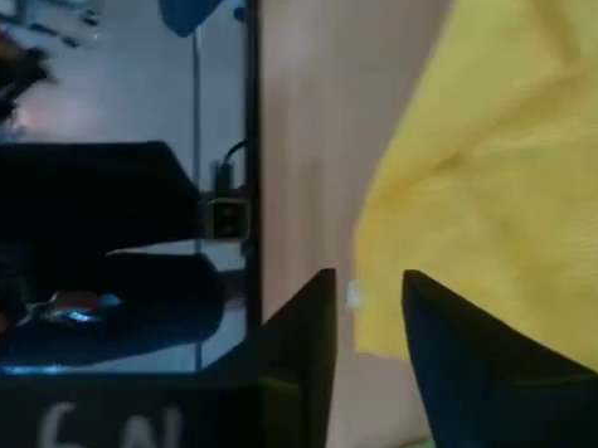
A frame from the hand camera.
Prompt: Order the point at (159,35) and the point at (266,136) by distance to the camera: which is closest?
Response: the point at (266,136)

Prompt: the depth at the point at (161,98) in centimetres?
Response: 246.5 centimetres

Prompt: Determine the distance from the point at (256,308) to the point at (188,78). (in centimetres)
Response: 212.4 centimetres

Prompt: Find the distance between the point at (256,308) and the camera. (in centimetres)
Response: 45.2 centimetres

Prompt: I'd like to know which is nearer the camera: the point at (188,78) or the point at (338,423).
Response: the point at (338,423)

